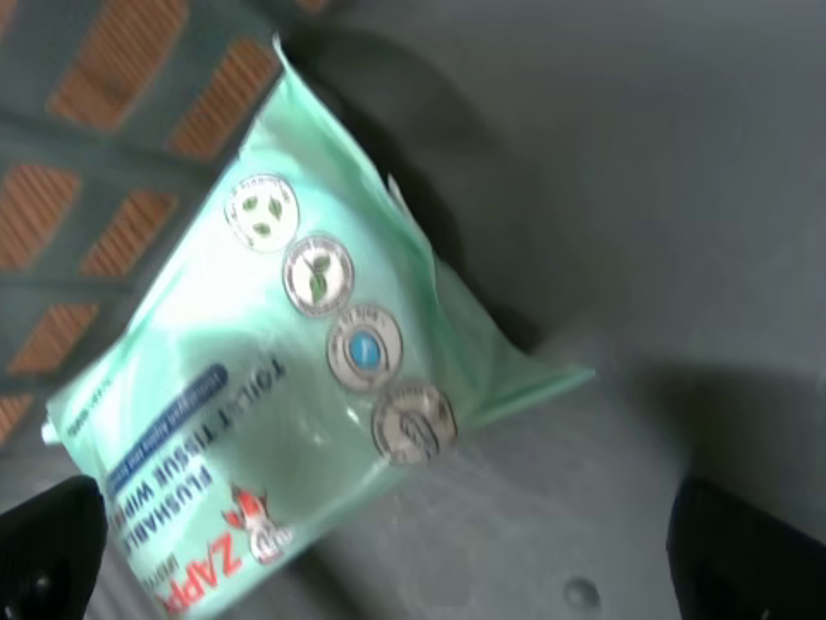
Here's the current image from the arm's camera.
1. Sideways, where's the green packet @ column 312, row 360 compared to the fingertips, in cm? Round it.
left: 1
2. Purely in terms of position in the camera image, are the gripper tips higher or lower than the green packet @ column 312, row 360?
lower
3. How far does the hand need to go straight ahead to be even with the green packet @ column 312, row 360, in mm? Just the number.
17
